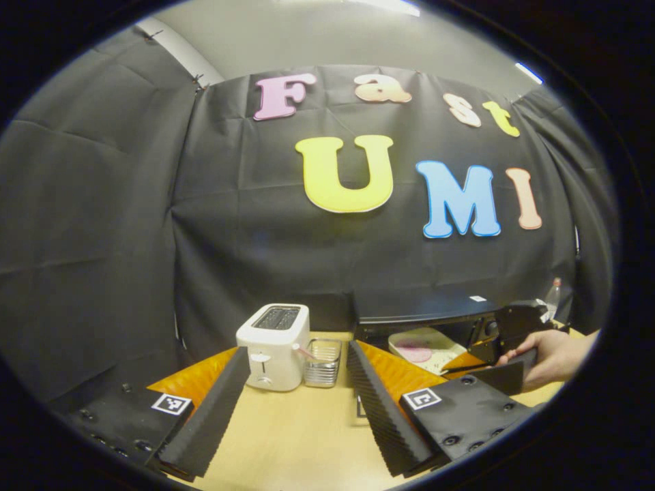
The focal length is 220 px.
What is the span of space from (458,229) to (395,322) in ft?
1.792

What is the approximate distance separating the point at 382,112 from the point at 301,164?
45.4 cm

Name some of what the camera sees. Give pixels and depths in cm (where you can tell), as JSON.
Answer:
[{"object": "small metal basket", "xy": [324, 361], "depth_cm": 41.0}, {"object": "oven", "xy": [420, 309], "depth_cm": 42.1}, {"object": "dish", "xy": [424, 344]}, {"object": "white toaster", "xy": [273, 344], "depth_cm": 35.7}]

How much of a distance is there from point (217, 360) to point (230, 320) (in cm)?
72.0

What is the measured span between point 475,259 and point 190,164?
1.215 meters

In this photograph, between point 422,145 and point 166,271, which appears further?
point 422,145

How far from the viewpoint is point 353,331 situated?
39.5cm

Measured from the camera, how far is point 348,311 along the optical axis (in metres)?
0.726

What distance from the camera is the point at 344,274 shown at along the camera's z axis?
0.725m

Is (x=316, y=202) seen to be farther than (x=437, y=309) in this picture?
Yes

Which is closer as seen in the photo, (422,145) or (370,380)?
(370,380)

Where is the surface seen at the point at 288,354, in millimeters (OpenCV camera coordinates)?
(-65, 234, 362)

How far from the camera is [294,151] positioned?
73.9 centimetres

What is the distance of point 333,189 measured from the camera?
719 millimetres

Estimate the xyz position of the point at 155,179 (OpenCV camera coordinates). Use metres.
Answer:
(-0.602, -0.284, 0.573)

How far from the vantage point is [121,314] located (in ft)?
1.291

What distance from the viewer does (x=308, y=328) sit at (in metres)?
0.488

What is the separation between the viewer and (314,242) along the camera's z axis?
728mm
